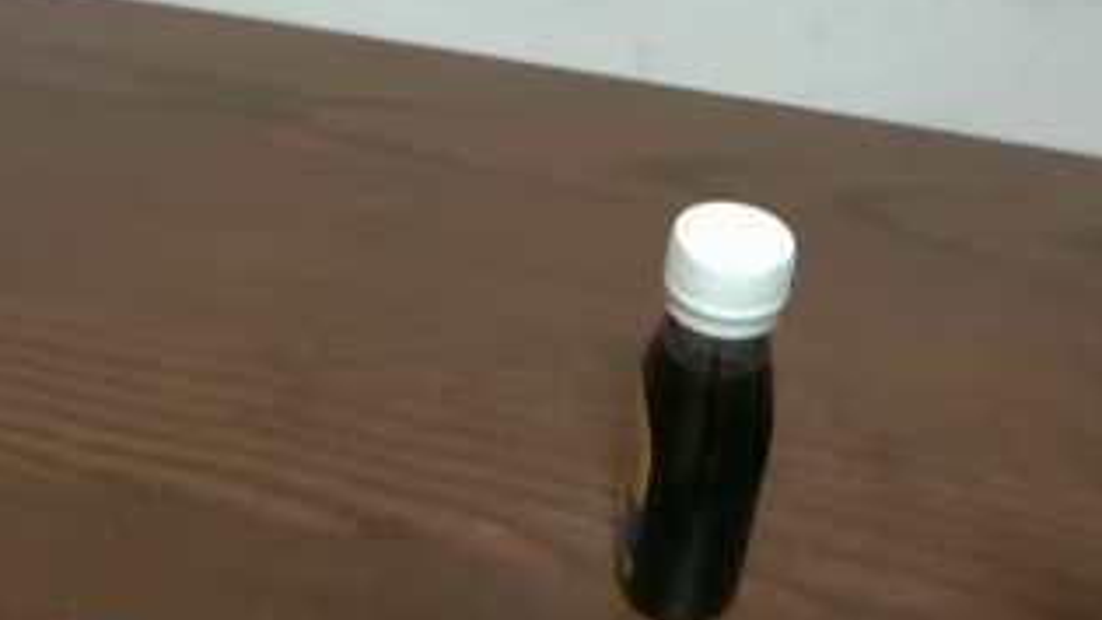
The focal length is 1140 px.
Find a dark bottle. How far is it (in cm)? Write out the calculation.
Position in the image: (708, 432)
Endpoints: (642, 405), (770, 423)
Apparent span = sqrt((770 - 642)^2 + (423 - 405)^2) = 129 px
True span ≈ 3.2 cm
Depth = focal length * true span / apparent span = 1140 * 3.2 / 129 = 28.3 cm
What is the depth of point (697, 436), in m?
0.276
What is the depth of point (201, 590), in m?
0.299
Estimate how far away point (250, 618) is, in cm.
29.3
